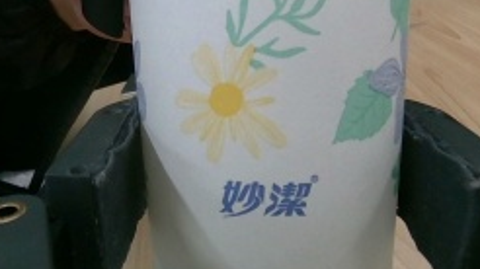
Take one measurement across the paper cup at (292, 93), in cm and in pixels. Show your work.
Physical size ~ 4.8 cm
Endpoints: (139, 93), (402, 93)
Size in the image = 402 - 139 = 263 px
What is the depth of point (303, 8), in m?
0.07
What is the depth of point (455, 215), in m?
0.07
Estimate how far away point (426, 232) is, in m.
0.08
